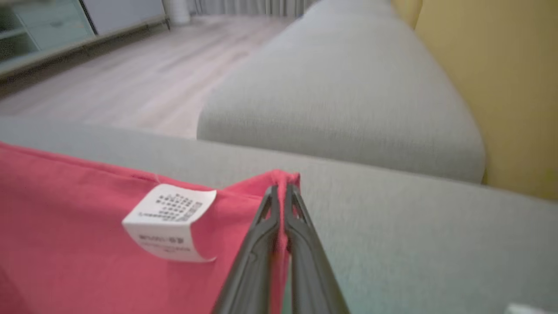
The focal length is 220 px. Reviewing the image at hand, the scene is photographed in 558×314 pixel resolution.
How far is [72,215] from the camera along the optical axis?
171 millimetres

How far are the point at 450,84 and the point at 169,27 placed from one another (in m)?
2.973

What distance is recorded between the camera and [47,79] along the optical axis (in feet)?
4.889

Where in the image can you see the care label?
(170, 222)

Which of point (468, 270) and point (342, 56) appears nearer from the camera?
point (468, 270)

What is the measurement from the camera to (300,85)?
0.429 meters

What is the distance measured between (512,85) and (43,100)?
209.7 cm

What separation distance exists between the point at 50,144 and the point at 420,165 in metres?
0.542

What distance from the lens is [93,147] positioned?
27.3cm

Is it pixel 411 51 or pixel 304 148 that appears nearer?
pixel 304 148

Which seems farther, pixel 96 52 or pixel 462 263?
pixel 96 52

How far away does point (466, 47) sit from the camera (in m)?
0.509

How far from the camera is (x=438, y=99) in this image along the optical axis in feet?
1.326

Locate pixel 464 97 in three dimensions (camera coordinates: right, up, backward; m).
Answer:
(0.422, 0.175, -0.476)

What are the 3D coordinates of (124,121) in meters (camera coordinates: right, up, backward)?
(-0.756, 0.256, -1.033)

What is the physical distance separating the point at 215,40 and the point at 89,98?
4.137 feet

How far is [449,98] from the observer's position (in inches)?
16.27

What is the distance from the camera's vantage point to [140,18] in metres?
2.044
